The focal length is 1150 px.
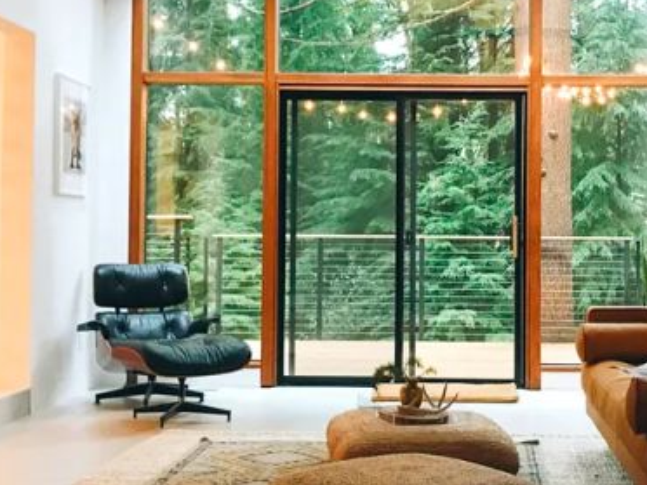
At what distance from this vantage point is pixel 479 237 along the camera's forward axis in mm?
7330

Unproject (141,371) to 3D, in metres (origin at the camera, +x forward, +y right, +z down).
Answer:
(6.08, -0.94, 0.66)

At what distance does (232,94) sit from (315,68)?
22.4 inches

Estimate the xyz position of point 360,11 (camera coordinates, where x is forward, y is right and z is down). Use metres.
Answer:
(7.35, 0.24, -1.49)

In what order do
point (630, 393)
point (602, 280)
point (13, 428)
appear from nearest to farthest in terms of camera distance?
point (630, 393), point (13, 428), point (602, 280)

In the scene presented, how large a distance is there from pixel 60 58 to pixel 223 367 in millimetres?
2081

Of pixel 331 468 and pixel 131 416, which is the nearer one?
pixel 331 468

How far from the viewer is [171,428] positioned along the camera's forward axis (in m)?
5.88

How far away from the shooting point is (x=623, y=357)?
5.28 m

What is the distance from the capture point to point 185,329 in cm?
677

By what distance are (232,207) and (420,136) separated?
1.29 metres

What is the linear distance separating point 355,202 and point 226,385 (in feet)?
4.68

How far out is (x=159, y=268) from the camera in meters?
6.76

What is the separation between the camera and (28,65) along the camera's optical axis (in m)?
6.31

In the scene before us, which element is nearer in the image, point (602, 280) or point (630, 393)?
point (630, 393)

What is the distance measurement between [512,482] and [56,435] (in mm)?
2830

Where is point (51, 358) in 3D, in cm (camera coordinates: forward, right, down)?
(662, -152, 65)

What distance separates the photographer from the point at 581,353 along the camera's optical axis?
536 cm

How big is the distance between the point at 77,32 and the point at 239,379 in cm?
240

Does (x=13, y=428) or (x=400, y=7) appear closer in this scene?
(x=13, y=428)

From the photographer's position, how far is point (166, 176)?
754 cm

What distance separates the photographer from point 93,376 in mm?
7268

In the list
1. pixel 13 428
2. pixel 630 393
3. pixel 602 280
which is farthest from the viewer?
pixel 602 280
